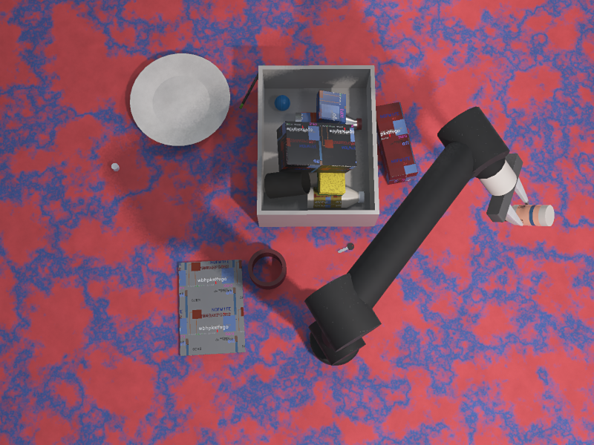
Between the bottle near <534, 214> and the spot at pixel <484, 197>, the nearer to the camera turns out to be the bottle near <534, 214>.
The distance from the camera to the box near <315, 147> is 1.82 metres.
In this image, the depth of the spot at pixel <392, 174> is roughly 1.93 metres.
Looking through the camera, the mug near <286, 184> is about 1.88 metres away.
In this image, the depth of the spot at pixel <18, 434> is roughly 1.83 metres.
